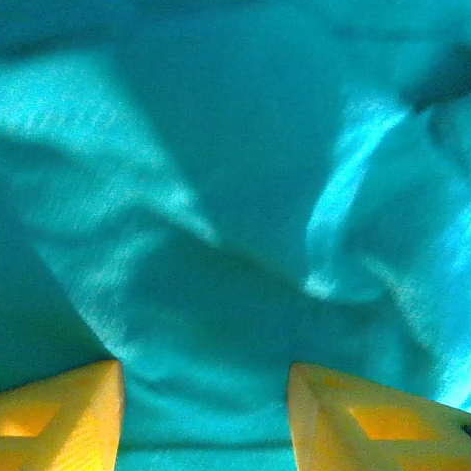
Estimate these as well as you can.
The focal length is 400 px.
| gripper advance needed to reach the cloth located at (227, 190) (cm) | 1 |
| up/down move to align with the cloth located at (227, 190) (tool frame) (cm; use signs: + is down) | -4 |
